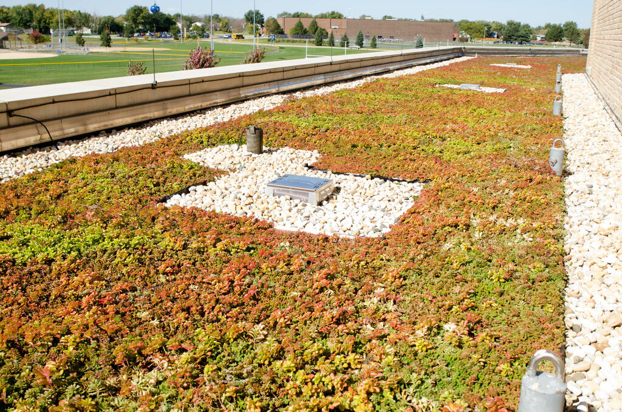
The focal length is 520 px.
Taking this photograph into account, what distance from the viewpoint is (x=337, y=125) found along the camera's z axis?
12.9 m

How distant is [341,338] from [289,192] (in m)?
3.67

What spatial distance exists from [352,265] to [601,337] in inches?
98.4

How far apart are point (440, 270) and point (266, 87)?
42.8 ft

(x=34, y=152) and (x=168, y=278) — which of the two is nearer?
(x=168, y=278)

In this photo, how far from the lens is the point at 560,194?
8.03 meters

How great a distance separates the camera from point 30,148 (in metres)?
9.49

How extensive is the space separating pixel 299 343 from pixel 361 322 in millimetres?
677

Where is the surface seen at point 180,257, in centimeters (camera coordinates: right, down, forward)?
(-147, 59, 582)

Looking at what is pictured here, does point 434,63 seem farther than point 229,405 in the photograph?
Yes

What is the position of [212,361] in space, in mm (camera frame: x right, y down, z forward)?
(-788, 1244, 4113)

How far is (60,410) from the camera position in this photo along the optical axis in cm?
346

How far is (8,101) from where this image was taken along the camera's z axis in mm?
9258

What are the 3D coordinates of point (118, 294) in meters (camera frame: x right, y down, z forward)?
(-1.88, 0.87, 5.05)

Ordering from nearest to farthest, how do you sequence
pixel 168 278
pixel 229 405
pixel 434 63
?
pixel 229 405 → pixel 168 278 → pixel 434 63

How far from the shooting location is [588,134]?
12.6 meters

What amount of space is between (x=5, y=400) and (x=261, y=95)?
47.5 feet

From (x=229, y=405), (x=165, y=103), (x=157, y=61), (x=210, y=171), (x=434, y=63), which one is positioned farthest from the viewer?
(x=434, y=63)

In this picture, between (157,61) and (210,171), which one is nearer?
(210,171)

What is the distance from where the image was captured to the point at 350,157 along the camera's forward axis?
402 inches

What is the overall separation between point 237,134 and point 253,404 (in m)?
8.52

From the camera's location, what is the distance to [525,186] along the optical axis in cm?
838

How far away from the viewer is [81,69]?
2384cm
